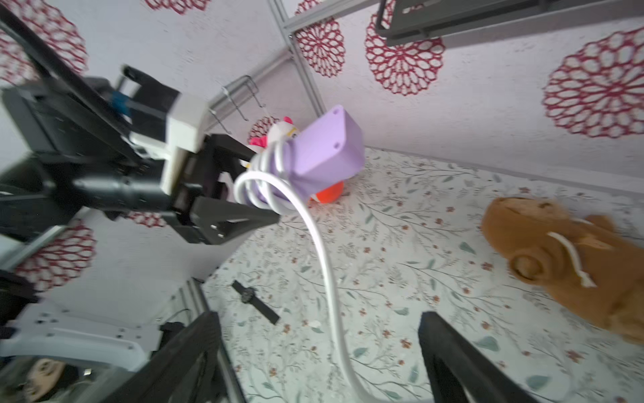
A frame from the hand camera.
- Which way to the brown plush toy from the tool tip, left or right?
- I'd say right.
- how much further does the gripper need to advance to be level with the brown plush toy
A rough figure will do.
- Approx. 18 cm.
